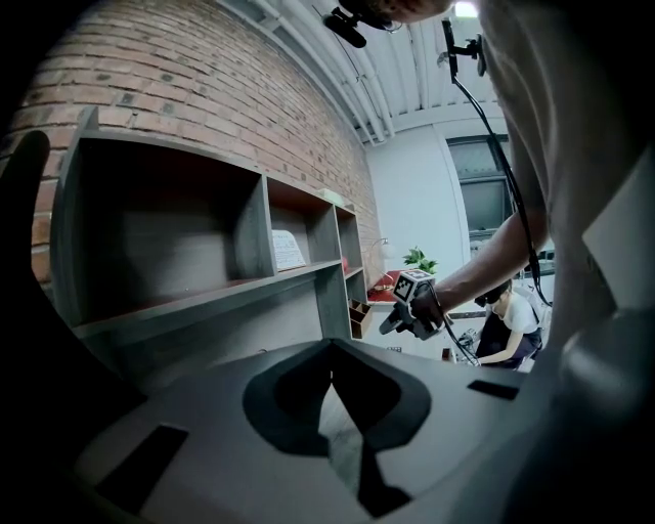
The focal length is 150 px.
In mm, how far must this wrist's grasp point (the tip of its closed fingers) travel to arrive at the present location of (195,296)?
188

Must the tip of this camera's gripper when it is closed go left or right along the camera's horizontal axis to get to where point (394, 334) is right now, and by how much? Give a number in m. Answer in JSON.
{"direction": "right", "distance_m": 0.280}

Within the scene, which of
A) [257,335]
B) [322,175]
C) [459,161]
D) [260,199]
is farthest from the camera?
[459,161]

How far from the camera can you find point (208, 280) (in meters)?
0.285

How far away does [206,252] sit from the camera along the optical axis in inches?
11.19

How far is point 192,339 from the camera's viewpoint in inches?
9.22

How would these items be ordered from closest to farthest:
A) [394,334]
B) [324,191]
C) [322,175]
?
1. [324,191]
2. [394,334]
3. [322,175]

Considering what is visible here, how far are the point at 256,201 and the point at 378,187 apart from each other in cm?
212.8

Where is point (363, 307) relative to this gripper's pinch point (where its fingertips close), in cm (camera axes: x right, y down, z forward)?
(17.6, 16.9, 67.7)

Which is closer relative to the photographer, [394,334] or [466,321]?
[394,334]

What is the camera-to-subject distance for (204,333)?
25.8cm

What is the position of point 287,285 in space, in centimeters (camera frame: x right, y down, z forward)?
(-13.2, 6.2, 47.7)

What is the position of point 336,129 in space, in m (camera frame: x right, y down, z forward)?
(0.061, -1.132, 1.044)

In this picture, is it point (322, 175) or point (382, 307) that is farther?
point (382, 307)

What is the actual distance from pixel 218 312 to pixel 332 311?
41.4 centimetres

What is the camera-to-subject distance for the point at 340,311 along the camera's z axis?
1.921 ft

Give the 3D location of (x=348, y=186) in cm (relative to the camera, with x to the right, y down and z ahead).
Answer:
(15.2, -60.8, 111.5)

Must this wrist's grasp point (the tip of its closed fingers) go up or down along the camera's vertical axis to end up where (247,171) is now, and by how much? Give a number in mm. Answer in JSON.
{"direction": "up", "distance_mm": 228}

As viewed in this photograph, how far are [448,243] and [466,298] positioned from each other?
1.932 meters

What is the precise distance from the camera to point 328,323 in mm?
621

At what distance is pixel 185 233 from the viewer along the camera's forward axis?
245 mm

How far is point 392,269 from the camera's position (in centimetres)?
205.0

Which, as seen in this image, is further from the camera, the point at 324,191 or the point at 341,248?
the point at 341,248

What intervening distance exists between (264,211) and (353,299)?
67.8cm

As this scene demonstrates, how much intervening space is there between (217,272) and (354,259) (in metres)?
0.623

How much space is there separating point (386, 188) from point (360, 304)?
1819 mm

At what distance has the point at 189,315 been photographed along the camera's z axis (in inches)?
9.02
